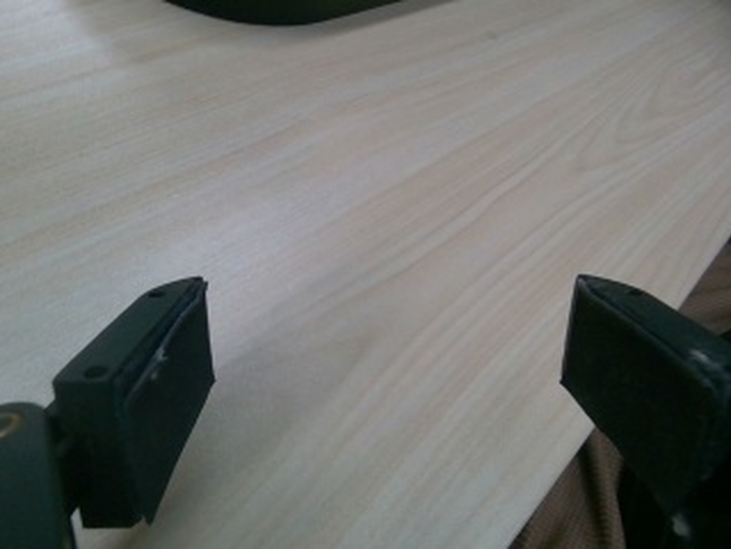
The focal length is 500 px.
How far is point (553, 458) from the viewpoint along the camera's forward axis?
15.9cm

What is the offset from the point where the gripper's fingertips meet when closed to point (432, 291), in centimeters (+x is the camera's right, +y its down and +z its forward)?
(1.9, -0.2, 5.5)

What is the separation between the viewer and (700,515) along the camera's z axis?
73 mm

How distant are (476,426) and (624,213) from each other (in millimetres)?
134

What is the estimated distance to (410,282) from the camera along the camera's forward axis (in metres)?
0.167

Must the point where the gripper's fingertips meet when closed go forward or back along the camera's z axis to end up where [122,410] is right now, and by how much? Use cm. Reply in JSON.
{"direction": "back", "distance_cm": 5.2}

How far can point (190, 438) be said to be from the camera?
0.398ft

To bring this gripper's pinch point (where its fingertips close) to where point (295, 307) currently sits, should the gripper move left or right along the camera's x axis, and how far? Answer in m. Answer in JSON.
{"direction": "left", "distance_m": 0.025}

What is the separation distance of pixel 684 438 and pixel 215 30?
188 millimetres

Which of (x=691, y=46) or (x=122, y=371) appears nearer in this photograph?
(x=122, y=371)

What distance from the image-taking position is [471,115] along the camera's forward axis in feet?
0.714

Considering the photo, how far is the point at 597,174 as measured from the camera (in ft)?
0.765

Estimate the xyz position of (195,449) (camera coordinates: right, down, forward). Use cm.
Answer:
(-4.2, 4.3, 12.1)

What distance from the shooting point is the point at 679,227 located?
240 millimetres

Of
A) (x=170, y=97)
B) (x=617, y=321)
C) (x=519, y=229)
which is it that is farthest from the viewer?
(x=519, y=229)

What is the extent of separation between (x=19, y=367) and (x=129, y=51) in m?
0.110

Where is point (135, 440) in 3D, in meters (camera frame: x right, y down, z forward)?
(-0.031, 0.022, 0.065)

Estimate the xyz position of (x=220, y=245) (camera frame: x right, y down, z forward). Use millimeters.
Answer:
(-44, -9, 146)

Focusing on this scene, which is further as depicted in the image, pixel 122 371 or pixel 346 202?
pixel 346 202

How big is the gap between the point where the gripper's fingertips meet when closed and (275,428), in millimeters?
46

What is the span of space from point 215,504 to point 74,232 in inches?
3.20

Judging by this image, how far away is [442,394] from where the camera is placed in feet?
0.505

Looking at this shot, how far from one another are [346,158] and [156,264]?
7.8 centimetres

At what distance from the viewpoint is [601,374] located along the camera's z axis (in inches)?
3.49

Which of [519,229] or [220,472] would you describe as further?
[519,229]

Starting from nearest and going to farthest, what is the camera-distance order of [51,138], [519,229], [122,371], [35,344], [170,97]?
[122,371] < [35,344] < [51,138] < [170,97] < [519,229]

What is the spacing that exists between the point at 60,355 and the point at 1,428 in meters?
0.067
